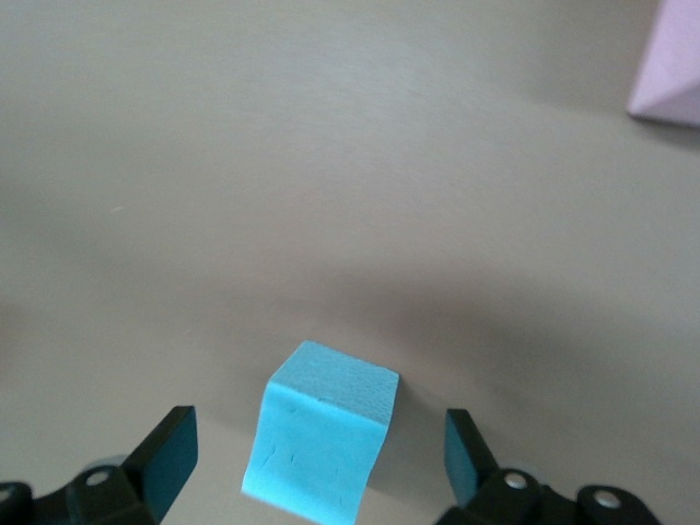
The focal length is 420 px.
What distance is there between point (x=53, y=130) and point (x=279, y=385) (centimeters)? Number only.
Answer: 22
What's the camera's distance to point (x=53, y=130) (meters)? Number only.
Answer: 0.27
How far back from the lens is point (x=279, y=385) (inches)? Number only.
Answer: 8
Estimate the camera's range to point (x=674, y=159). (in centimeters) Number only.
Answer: 21
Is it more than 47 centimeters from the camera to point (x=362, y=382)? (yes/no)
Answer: no
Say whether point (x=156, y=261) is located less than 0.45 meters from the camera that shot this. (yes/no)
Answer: yes
